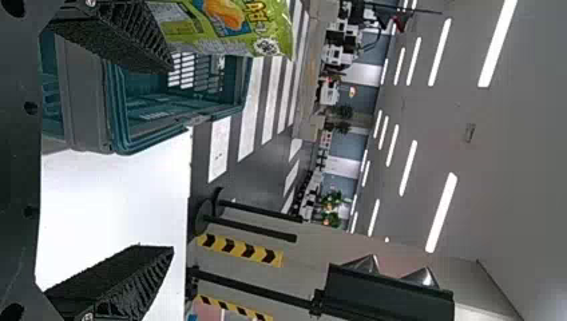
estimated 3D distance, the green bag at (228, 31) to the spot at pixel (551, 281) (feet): 9.0
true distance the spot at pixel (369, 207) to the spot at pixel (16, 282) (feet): 34.0
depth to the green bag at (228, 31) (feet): 1.2
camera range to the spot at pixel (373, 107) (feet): 46.2
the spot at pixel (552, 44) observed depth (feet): 8.1
